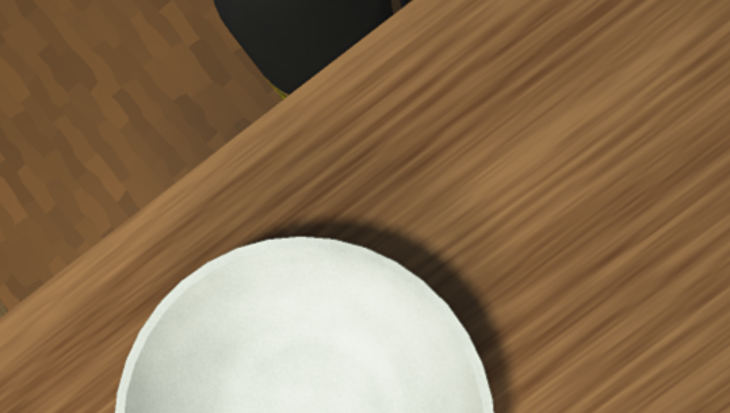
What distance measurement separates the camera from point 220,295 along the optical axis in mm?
244

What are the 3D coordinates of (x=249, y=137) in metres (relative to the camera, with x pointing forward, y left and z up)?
(0.268, 0.042, 0.025)

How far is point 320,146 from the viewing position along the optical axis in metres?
0.265

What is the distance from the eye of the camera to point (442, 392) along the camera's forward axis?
239 mm

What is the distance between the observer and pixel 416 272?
0.257 m

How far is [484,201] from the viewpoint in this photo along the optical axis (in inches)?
10.15

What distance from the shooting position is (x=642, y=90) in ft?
0.844

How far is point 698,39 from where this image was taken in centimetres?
25.8

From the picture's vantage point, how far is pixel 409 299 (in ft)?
0.773

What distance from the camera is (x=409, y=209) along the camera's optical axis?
26.0 centimetres
